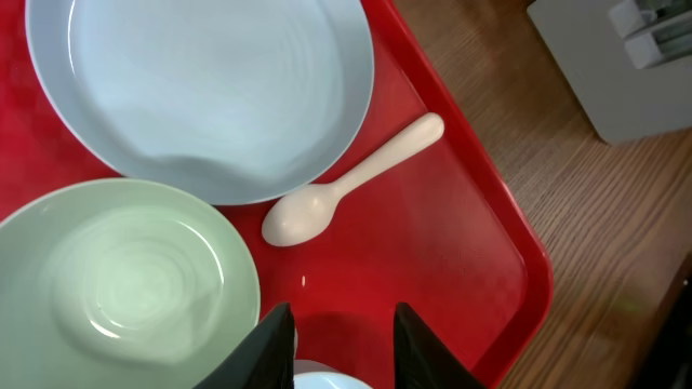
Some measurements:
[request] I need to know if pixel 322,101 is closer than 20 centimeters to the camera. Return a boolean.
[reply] false
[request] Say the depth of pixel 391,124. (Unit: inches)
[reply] ~10.3 inches
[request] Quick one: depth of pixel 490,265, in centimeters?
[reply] ~29.2 centimeters
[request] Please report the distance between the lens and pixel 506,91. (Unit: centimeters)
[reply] ~30.9 centimeters
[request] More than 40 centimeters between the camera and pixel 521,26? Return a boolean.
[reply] false
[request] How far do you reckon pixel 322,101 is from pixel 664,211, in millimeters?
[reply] ~405 millimeters
